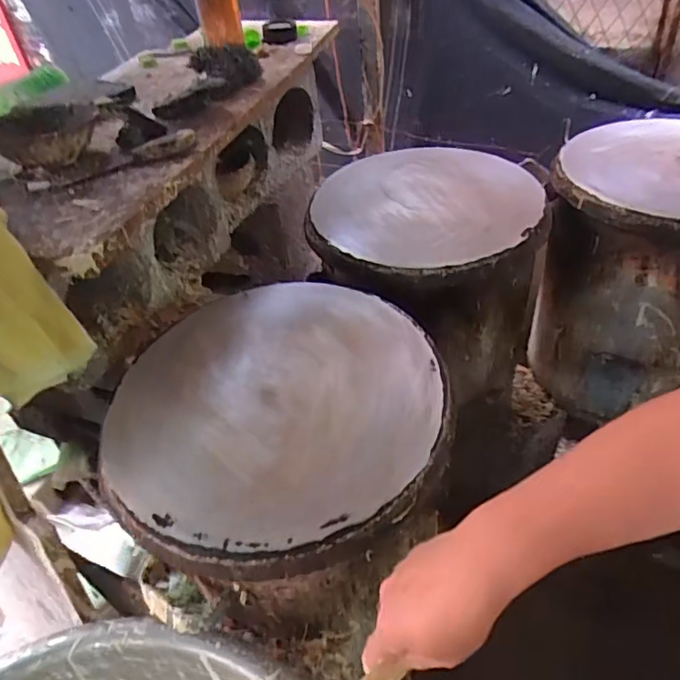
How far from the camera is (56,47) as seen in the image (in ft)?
6.978

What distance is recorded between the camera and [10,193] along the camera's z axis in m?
0.661

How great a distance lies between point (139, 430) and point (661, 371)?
34.54 inches

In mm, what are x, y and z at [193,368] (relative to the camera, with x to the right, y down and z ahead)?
(-177, 34, 654)

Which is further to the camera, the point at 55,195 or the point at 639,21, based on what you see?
the point at 639,21

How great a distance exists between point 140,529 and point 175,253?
1.578 feet

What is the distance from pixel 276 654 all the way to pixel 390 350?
0.370 metres

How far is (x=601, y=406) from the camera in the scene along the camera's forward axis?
1.047m

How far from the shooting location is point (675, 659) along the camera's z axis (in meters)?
1.027

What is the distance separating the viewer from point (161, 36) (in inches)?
78.34

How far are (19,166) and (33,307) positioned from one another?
0.845 ft

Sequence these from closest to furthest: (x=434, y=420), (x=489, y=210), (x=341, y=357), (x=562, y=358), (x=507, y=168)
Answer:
(x=434, y=420), (x=341, y=357), (x=489, y=210), (x=507, y=168), (x=562, y=358)

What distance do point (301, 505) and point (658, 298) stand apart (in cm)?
68.7

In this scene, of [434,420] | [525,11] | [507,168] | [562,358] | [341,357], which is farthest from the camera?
[525,11]

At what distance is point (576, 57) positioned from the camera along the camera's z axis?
1.414 metres

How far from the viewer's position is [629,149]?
915 mm

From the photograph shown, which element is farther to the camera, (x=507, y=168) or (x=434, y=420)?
(x=507, y=168)

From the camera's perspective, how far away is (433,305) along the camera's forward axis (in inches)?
30.83

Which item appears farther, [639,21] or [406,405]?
[639,21]

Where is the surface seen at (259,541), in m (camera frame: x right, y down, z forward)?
(-0.071, 0.180, 0.485)

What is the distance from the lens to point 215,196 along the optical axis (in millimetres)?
871

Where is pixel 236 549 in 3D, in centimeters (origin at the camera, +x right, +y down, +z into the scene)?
(-9.1, 18.6, 48.3)

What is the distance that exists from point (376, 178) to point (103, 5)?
164.3 centimetres
